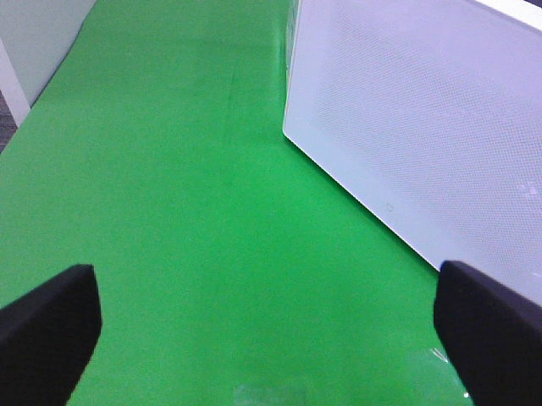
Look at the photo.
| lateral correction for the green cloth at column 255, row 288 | left |
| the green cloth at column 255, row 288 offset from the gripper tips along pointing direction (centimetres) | 24 |
